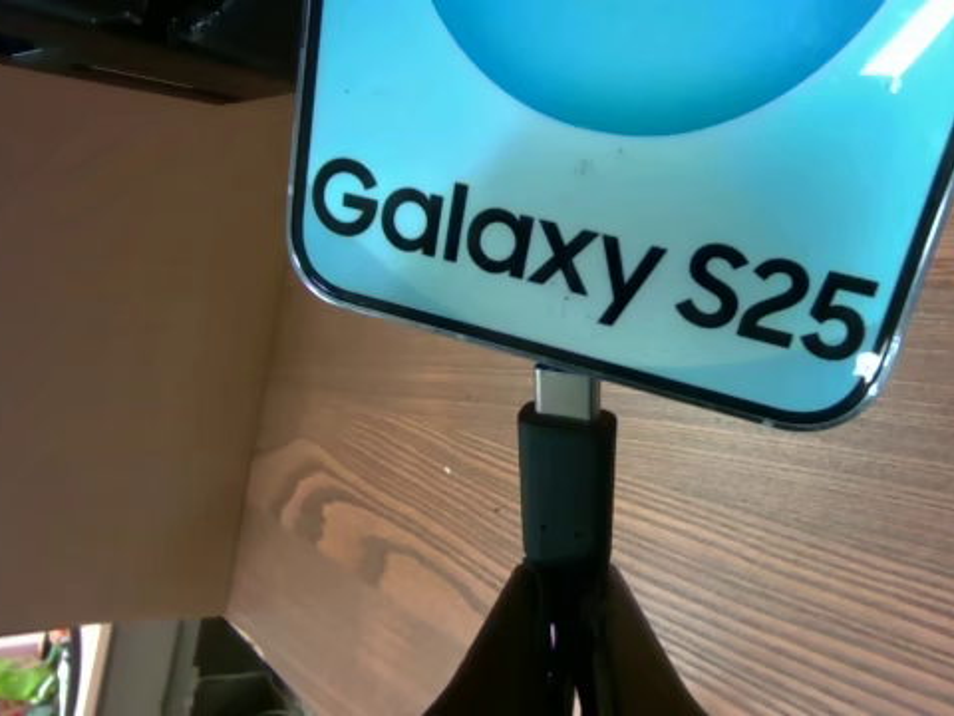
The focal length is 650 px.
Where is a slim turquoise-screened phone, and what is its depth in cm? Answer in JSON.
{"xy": [625, 185], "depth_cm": 7.8}
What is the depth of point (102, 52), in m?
0.09
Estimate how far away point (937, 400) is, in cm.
27.8
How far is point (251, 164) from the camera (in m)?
0.76
